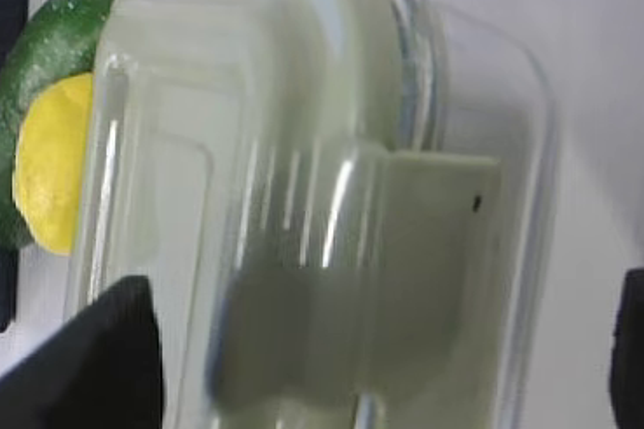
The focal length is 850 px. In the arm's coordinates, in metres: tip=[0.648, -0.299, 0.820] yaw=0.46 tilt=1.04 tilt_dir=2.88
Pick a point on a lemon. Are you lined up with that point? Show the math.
Lemon: at (54, 129)
Going straight down, the gripper lands at: (381, 331)
Offset right in the image: about -0.171 m
Offset up in the image: about 0.059 m
Image right, in the arm's axes = (cos(yaw), sin(yaw)) = (cos(0.46), sin(0.46)) = (0.896, 0.444)
Image up, in the arm's axes = (-sin(yaw), cos(yaw)) = (-0.444, 0.896)
Move = offset right * image right + offset up * image up = -0.171 * (0.896, 0.444) + 0.059 * (-0.444, 0.896) = (-0.179, -0.023) m
New position = tip + move = (0.648, -0.299) + (-0.179, -0.023) = (0.469, -0.322) m
Length of the move = sqrt((-0.179)^2 + (-0.023)^2) = 0.180 m
Lined up (within 0.02 m)? 0.180 >= 0.02, so no
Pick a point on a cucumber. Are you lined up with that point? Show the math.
Cucumber: at (58, 42)
Going straight down, the gripper lands at: (381, 331)
Offset right in the image: about -0.190 m
Offset up in the image: about 0.093 m
Image right, in the arm's axes = (cos(yaw), sin(yaw)) = (cos(0.46), sin(0.46)) = (0.896, 0.444)
Image up, in the arm's axes = (-sin(yaw), cos(yaw)) = (-0.444, 0.896)
Move = offset right * image right + offset up * image up = -0.190 * (0.896, 0.444) + 0.093 * (-0.444, 0.896) = (-0.212, -0.001) m
New position = tip + move = (0.648, -0.299) + (-0.212, -0.001) = (0.436, -0.300) m
Length of the move = sqrt((-0.212)^2 + (-0.001)^2) = 0.212 m
Lined up (within 0.02 m)? 0.212 >= 0.02, so no
